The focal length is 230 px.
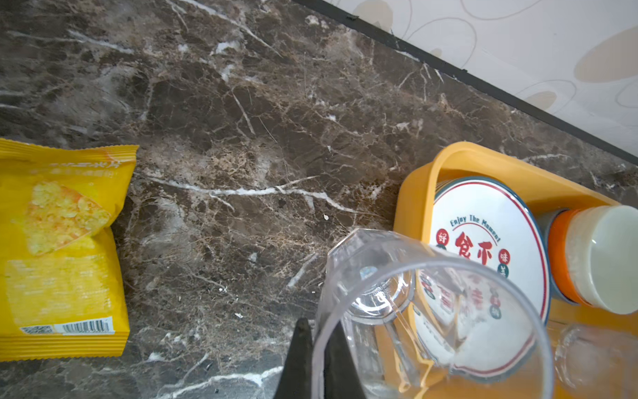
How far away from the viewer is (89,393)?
0.177 metres

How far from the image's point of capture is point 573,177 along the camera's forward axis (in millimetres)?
405

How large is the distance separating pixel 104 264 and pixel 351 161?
9.10 inches

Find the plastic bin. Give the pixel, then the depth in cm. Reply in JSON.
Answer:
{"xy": [412, 207], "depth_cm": 22.8}

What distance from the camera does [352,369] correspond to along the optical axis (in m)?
0.068

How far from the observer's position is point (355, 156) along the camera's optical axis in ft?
0.889

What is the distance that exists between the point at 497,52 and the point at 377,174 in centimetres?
26.4

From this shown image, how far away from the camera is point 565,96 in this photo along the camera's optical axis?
15.76 inches

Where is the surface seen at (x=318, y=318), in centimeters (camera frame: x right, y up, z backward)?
(0.0, -4.3, -9.1)

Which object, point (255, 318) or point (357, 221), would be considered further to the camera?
point (357, 221)

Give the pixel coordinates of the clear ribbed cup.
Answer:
[420, 315]

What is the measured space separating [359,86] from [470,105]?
181mm

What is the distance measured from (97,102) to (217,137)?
0.097 m

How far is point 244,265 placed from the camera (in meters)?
0.222

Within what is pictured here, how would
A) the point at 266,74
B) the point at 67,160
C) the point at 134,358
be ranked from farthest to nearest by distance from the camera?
the point at 266,74 → the point at 134,358 → the point at 67,160

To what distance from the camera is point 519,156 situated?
36.5 centimetres

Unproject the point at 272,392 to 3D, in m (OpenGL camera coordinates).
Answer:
(-0.044, -0.168, -0.218)

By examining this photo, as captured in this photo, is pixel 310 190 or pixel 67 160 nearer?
pixel 67 160

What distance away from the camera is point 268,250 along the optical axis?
23.0 centimetres
